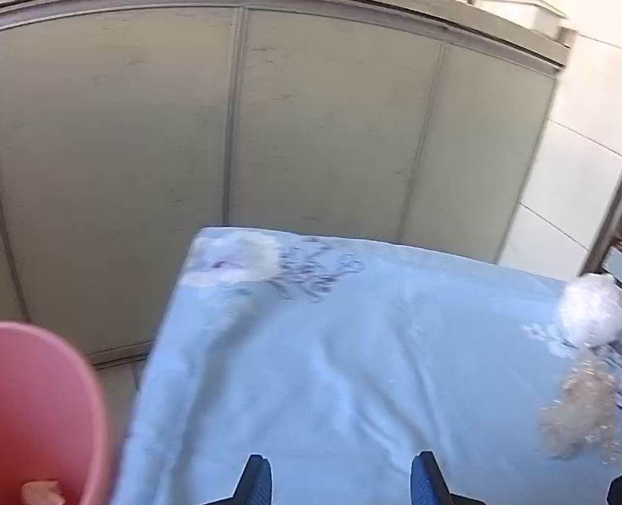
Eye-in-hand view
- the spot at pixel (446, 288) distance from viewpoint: 14.0 inches.
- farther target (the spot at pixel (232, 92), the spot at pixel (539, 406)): The spot at pixel (232, 92).
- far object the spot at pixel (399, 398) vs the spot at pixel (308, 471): The spot at pixel (399, 398).
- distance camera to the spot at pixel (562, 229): 38.9 inches.
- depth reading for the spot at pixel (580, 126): 35.3 inches.
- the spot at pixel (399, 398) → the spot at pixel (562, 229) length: 37.4 inches.
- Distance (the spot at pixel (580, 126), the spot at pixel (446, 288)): 32.8 inches.
